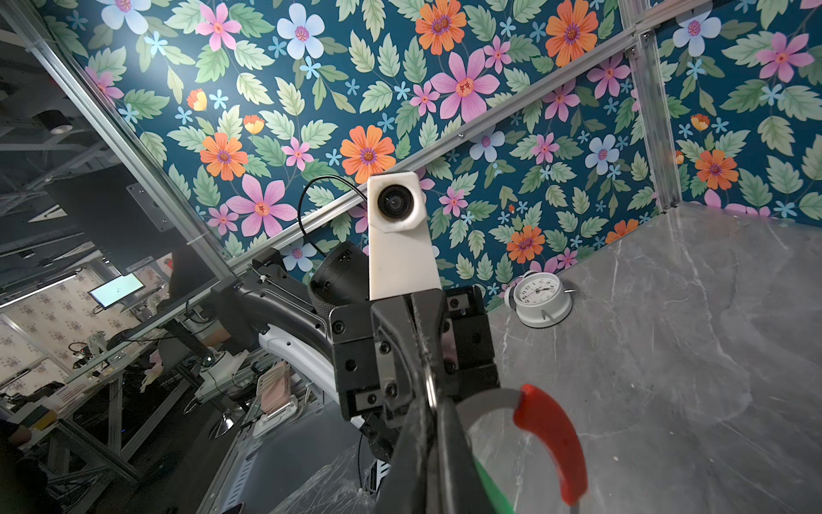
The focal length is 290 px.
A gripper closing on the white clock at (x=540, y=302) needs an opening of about 4.4 in.
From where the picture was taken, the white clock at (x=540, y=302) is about 23.2 in away.
